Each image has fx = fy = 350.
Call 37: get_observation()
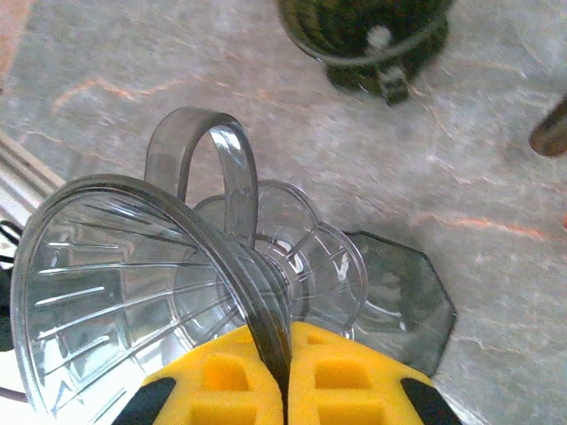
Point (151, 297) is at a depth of 148 mm.
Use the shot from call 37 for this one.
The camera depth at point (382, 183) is 266 mm.
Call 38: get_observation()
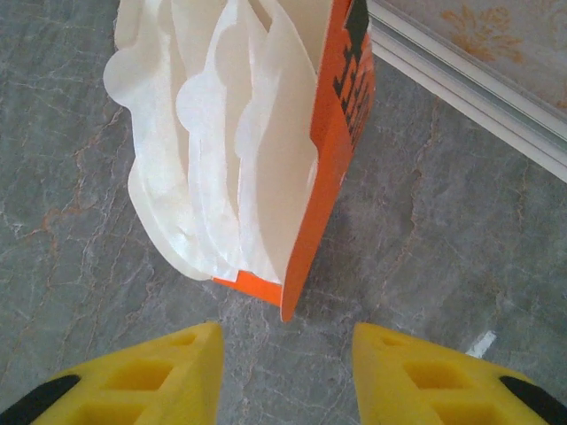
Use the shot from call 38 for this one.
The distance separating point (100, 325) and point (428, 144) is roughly 229 mm.
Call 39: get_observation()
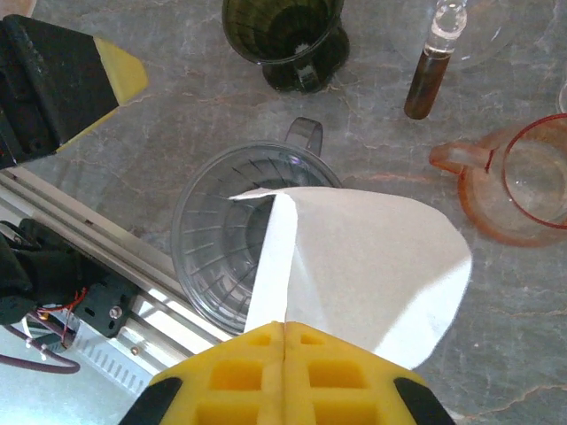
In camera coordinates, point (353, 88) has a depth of 346 mm.
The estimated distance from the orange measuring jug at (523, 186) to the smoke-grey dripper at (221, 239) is 263 mm.
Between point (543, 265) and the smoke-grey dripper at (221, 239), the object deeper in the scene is point (543, 265).
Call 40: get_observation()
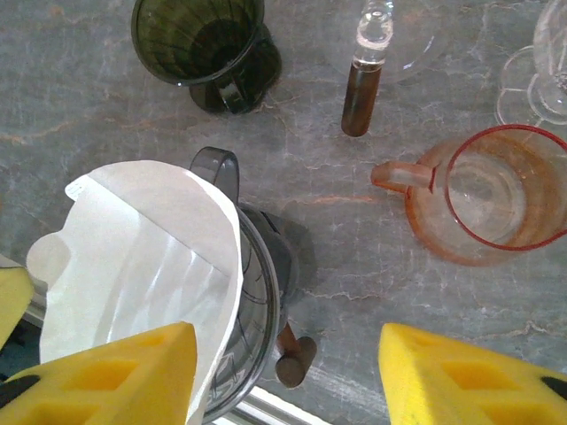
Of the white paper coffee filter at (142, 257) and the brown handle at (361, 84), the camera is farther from the brown handle.
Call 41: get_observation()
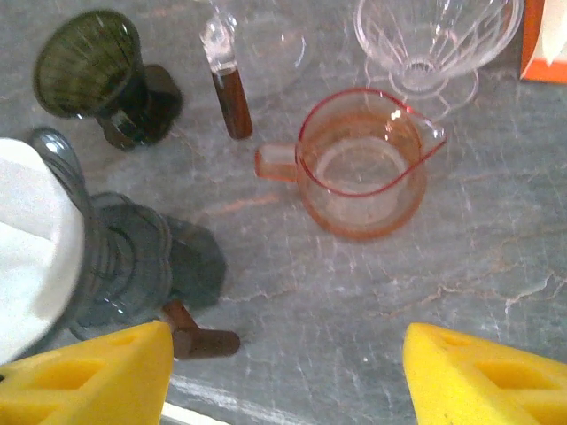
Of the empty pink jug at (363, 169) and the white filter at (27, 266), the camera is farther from the empty pink jug.
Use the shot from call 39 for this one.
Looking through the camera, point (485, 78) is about 312 mm away.
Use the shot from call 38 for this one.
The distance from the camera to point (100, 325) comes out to 218 mm.
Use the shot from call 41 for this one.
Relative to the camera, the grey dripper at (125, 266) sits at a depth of 218 mm.
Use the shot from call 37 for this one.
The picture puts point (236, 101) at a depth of 311 mm.
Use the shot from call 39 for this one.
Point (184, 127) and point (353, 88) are 193 mm apart.
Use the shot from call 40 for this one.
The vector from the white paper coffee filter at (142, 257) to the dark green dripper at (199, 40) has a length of 227 mm.
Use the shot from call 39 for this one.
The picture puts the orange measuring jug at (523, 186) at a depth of 299 mm.
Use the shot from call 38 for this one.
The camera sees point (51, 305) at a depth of 222 mm.
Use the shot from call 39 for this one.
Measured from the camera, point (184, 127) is 399 mm away.
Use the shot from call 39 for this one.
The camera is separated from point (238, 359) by 70 mm.
